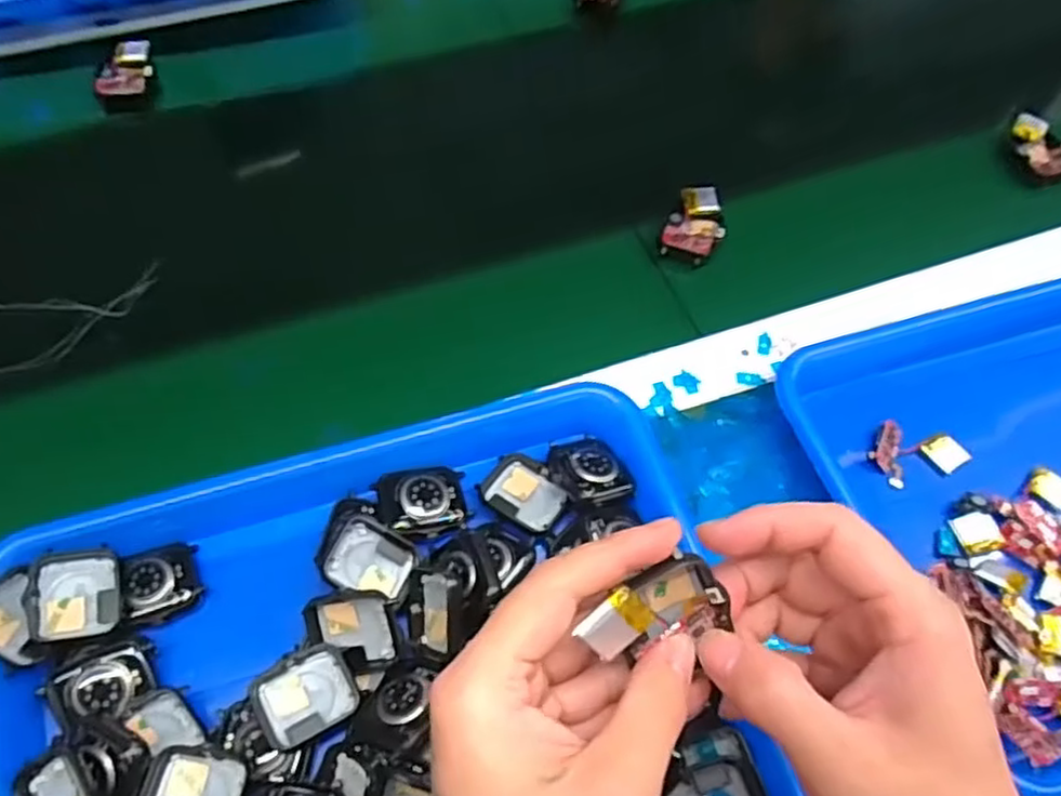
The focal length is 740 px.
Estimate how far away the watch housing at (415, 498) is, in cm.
37.6
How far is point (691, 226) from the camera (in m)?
0.474
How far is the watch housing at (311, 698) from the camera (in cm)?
33.2
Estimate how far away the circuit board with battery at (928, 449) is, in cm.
41.5
